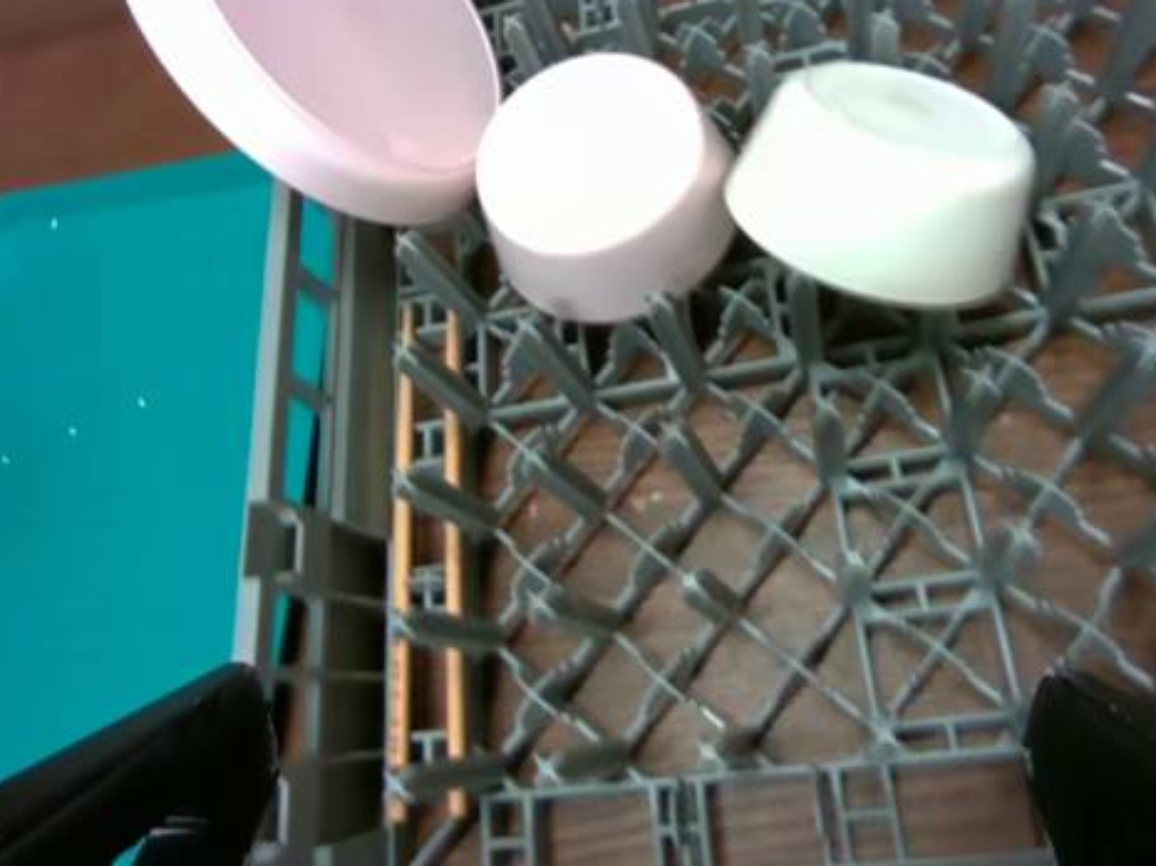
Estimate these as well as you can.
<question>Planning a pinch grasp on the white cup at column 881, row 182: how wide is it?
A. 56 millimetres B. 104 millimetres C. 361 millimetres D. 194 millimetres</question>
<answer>B.</answer>
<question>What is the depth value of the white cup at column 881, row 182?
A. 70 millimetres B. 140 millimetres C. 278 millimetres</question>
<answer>C.</answer>
